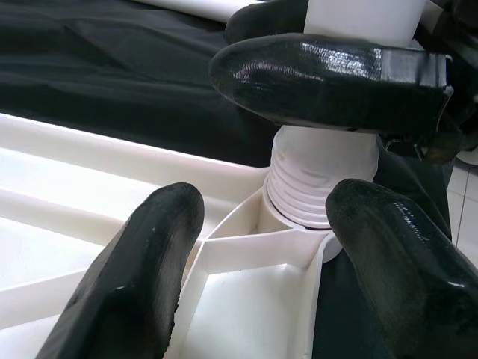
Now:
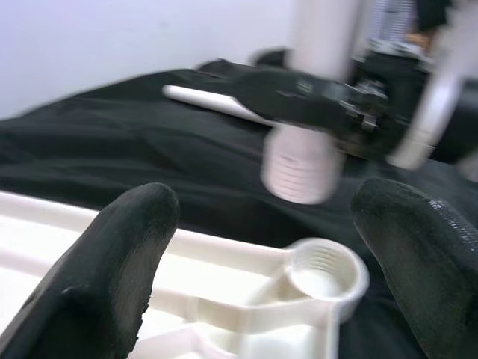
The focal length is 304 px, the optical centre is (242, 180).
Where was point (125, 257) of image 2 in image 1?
on the gripper
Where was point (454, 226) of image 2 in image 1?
on the gripper
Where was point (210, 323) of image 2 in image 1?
hidden
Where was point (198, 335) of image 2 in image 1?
hidden
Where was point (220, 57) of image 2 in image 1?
out of view
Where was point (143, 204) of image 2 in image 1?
on the gripper
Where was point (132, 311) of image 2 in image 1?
on the gripper
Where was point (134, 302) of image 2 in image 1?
on the gripper
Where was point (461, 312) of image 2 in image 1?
on the gripper
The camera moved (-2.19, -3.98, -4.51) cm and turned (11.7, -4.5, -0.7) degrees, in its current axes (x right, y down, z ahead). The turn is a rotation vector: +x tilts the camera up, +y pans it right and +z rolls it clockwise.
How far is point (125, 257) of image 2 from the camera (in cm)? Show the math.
Match in image 1: it moves with the camera, so can't triangulate
Depth ≈ 6.4 cm
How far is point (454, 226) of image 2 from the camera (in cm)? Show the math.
Match in image 1: it moves with the camera, so can't triangulate
Depth ≈ 6.6 cm
